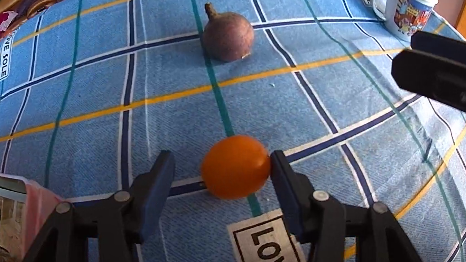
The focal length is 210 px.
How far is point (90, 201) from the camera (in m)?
0.113
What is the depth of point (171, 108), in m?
0.164
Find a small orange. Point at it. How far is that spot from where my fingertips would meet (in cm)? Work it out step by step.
Where the fingertips would meet: at (221, 156), depth ≈ 13.1 cm
Small orange: at (235, 171), depth ≈ 10.3 cm
Forward = object depth - fingertip depth = 10.3 - 13.1 = -2.8 cm
Right of the fingertips ≈ 0.7 cm
Down from the fingertips ≈ 0.0 cm
Distance = √(forward² + right² + down²) = √((-2.8)² + 0.7² + 0.0²) = 2.9 cm
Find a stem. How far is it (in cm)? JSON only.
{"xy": [210, 10], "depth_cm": 17.2}
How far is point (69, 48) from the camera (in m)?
0.206
